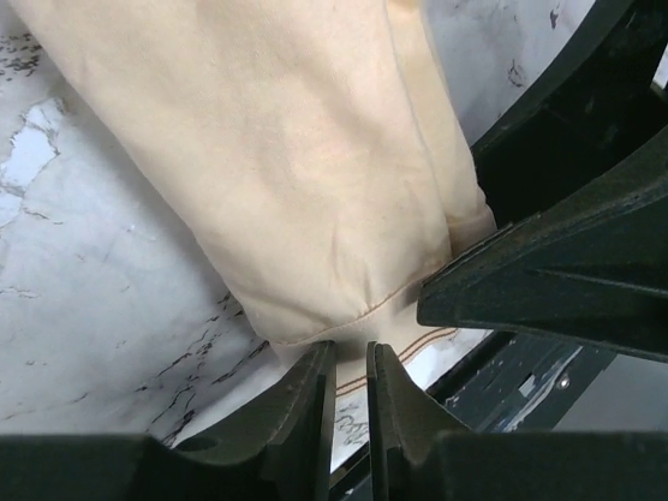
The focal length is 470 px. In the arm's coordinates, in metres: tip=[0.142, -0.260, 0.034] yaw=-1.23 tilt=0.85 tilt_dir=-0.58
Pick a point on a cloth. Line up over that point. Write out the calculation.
Cloth: pixel (292, 125)
Where the gripper would land: (351, 353)
Gap right in the image ≈ -0.016 m
Gap up in the image ≈ 0.068 m
Image right, in the arm's axes = (cos(yaw), sin(yaw)) = (cos(-1.23), sin(-1.23)) = (0.334, -0.942)
Image up, in the arm's axes = (-sin(yaw), cos(yaw)) = (0.942, 0.334)
Move = gap right × image right + gap up × image up = -0.016 × (0.334, -0.942) + 0.068 × (0.942, 0.334) = (0.059, 0.038) m
Target = tip + move = (0.142, -0.260) + (0.059, 0.038) = (0.201, -0.222) m
Length of the move = √(0.059² + 0.038²) = 0.070 m
Already lined up (within 0.02 m)? 0.070 ≥ 0.02, so no
